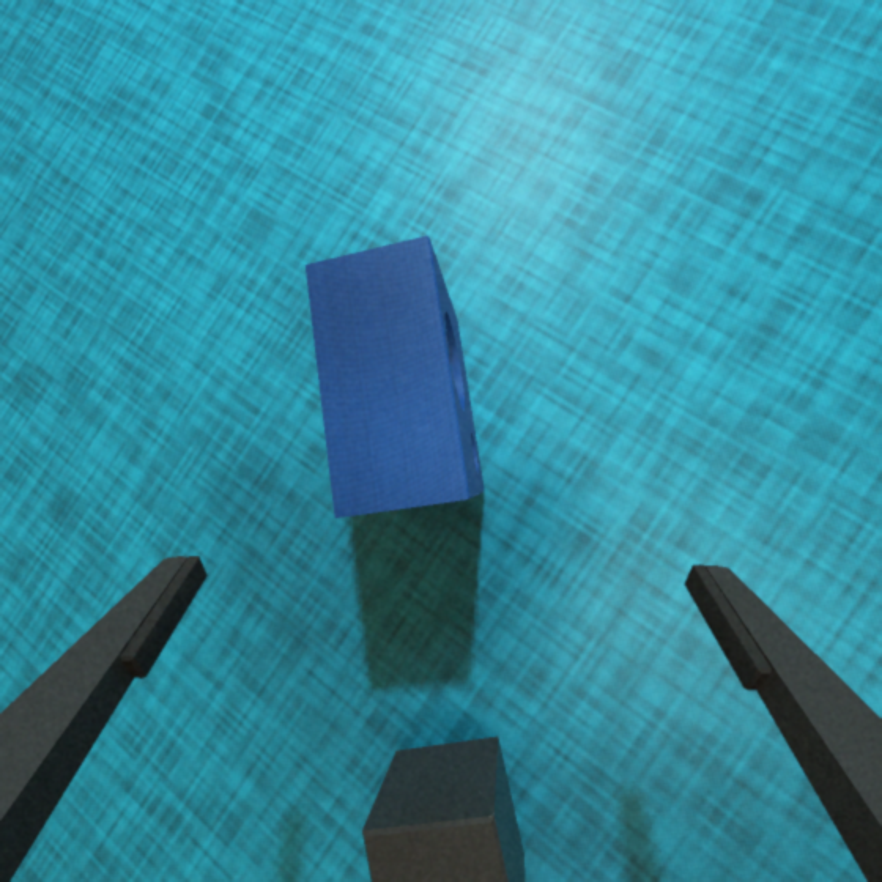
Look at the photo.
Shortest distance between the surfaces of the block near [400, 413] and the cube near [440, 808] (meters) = 0.09
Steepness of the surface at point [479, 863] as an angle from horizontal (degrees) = 0
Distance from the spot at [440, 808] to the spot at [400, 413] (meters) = 0.12
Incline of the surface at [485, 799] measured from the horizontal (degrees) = 90
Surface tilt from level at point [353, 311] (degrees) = 0
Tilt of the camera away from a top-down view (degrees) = 11
